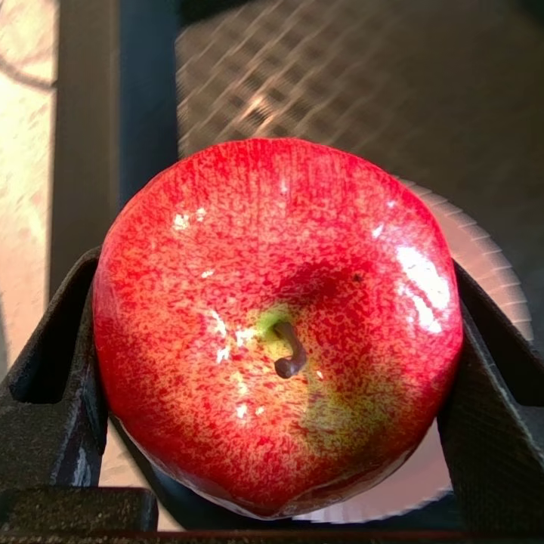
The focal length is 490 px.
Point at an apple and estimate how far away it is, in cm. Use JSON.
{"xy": [279, 319], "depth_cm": 8.2}
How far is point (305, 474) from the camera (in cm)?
7.8
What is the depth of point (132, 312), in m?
0.08
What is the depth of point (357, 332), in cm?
7.9
